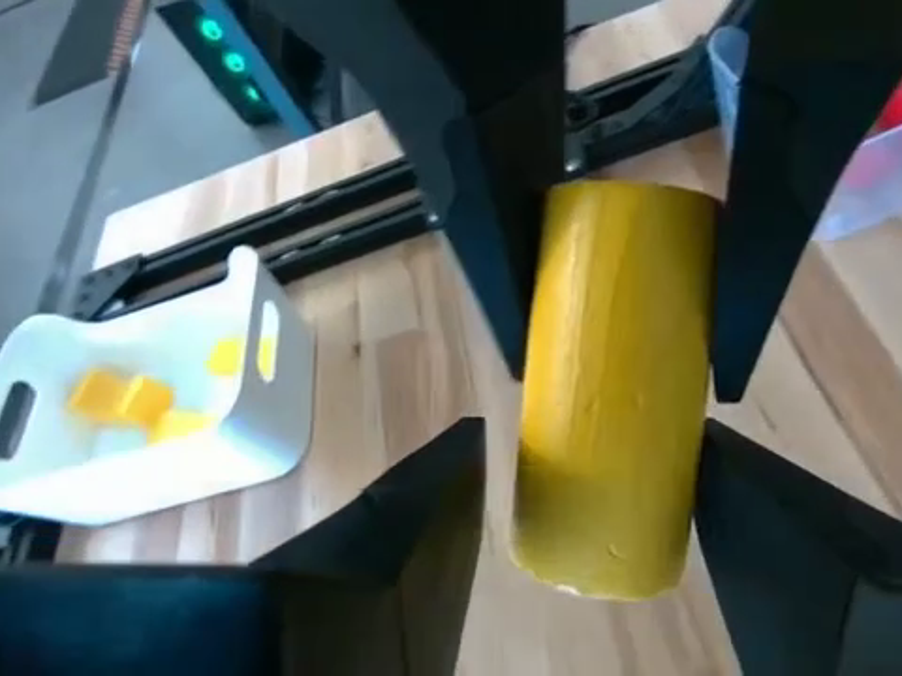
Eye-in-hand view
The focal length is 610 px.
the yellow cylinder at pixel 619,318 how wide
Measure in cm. 2.7 centimetres
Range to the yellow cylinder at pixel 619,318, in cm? 8.5 centimetres
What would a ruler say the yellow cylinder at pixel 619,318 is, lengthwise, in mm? 61 millimetres
